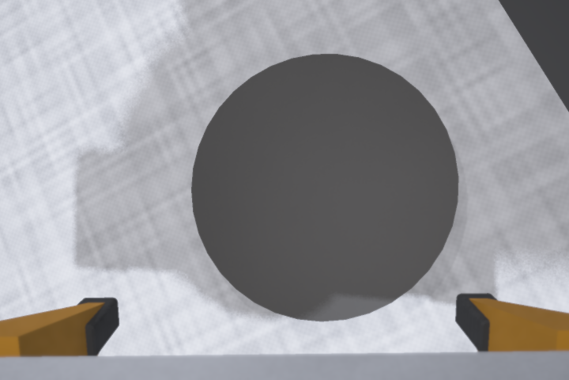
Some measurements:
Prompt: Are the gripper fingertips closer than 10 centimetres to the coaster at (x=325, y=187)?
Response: Yes.

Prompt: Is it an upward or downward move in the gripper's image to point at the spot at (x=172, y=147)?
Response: The gripper should go up.

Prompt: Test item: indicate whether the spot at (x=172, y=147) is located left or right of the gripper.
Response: Going by the photo, left.

